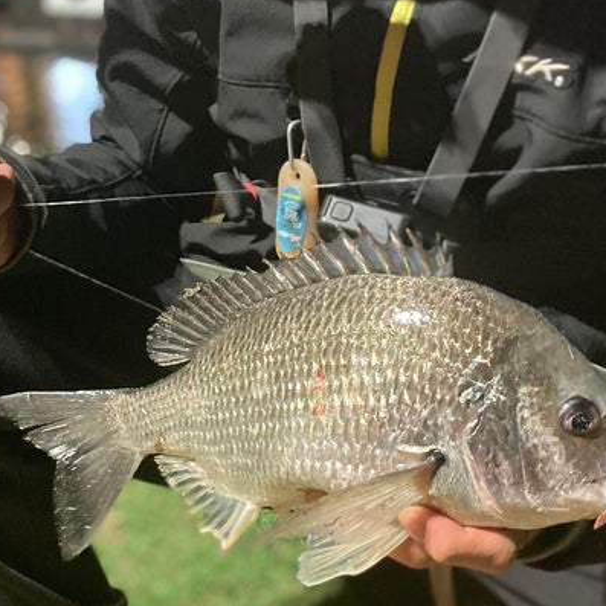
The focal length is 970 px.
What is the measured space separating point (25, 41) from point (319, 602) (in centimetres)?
125

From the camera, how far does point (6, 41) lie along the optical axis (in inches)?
80.7

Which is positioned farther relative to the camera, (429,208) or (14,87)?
(14,87)

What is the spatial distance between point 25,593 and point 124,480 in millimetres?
344

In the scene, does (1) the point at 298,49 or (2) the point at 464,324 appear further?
(1) the point at 298,49

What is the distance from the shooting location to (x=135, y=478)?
1.06m

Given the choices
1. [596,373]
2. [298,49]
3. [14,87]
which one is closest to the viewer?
[596,373]

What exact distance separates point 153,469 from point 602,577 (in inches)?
26.0

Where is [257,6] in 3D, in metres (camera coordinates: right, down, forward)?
(-0.05, -0.30, 0.98)

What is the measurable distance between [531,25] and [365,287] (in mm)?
329

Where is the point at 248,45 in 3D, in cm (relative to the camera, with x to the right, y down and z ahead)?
(-6, -27, 100)

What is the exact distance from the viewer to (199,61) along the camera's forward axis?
107cm

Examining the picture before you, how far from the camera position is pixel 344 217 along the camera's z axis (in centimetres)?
95

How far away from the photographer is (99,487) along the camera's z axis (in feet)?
3.17

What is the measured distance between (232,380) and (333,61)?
338 mm

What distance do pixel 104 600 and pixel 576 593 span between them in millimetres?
640

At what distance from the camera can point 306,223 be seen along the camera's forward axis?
0.93m

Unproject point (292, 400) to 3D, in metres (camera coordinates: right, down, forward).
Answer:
(-0.01, 0.09, 0.88)

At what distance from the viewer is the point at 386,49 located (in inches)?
39.7

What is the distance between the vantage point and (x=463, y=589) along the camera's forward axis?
1516 millimetres

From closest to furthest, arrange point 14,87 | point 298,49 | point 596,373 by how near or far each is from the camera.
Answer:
point 596,373
point 298,49
point 14,87

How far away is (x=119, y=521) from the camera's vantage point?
1.57 metres

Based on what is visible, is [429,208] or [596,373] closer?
[596,373]
